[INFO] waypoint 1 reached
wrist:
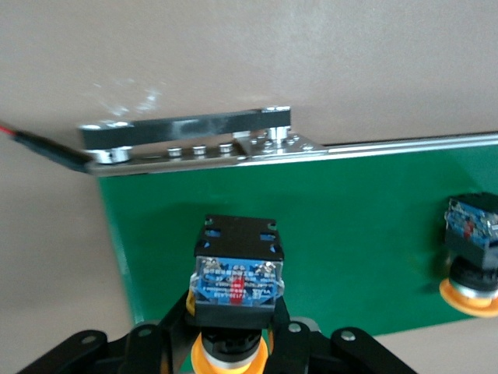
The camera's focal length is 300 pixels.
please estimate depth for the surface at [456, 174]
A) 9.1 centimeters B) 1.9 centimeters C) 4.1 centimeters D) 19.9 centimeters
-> D
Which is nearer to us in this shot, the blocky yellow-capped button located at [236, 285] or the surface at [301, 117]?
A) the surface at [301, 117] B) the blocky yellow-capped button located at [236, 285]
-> B
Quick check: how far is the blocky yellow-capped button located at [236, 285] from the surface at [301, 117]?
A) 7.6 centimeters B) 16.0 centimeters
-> B
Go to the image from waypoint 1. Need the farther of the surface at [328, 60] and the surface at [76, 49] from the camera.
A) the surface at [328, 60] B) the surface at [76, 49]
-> A
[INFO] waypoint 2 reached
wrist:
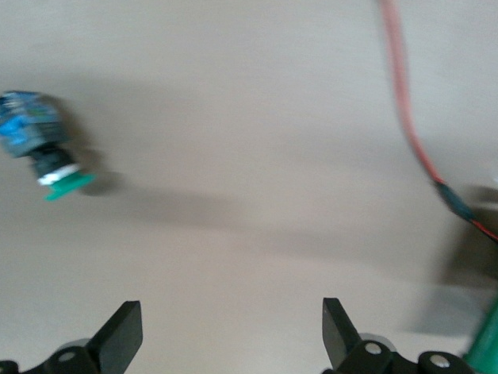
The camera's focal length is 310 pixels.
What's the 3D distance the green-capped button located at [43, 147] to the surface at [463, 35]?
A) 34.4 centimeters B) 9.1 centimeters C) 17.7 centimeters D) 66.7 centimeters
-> A
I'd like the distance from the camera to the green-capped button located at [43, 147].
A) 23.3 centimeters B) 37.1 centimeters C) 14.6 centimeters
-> A
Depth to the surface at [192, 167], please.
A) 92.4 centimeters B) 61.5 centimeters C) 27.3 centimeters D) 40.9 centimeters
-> C
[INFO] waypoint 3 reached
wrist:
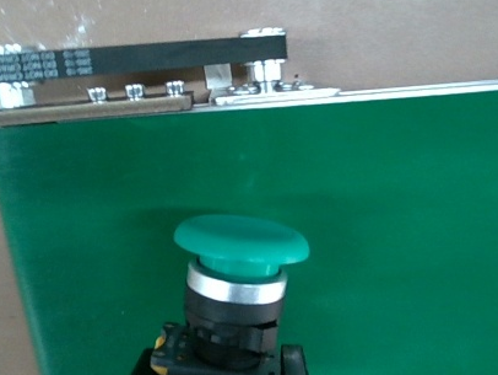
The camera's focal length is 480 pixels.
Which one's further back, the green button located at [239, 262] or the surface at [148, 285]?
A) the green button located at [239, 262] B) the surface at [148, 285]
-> B
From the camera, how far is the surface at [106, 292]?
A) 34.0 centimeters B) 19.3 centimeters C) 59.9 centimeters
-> B
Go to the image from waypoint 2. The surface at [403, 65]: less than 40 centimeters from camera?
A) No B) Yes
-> B
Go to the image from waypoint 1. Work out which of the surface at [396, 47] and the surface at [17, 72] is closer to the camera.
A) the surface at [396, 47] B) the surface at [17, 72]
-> B
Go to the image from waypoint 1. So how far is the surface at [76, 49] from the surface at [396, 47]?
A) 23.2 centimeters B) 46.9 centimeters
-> A
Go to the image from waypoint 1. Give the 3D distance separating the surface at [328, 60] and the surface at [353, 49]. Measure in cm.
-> 2.1 centimeters
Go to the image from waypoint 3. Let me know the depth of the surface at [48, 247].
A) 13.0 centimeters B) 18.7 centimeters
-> B
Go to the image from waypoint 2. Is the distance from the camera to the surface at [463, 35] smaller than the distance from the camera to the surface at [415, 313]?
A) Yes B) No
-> A
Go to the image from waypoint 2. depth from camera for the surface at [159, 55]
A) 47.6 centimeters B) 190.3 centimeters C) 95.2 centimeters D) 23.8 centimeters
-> D
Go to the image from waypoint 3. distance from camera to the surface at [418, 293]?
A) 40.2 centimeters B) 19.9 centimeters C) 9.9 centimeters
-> B
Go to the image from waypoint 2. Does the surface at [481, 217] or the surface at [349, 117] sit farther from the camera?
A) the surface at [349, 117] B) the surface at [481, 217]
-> B
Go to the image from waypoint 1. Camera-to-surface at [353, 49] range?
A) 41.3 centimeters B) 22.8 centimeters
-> B
